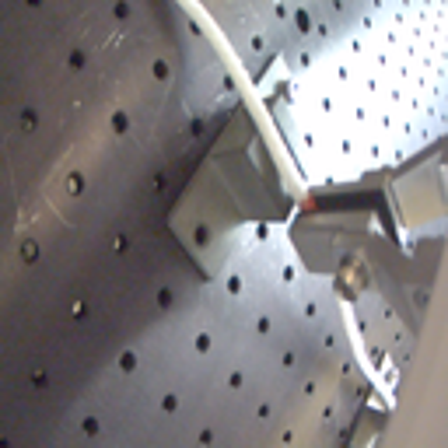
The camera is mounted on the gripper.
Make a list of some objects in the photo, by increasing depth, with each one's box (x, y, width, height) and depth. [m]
- white cable: [178, 0, 130, 203]; 0.135 m
- gray metal bracket: [168, 56, 126, 220]; 0.153 m

